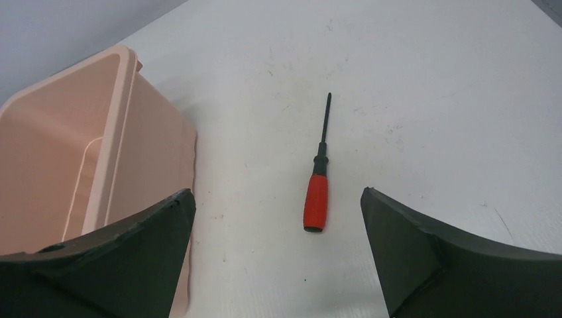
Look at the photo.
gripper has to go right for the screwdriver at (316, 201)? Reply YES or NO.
YES

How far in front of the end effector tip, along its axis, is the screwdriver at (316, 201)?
roughly 6.8 centimetres

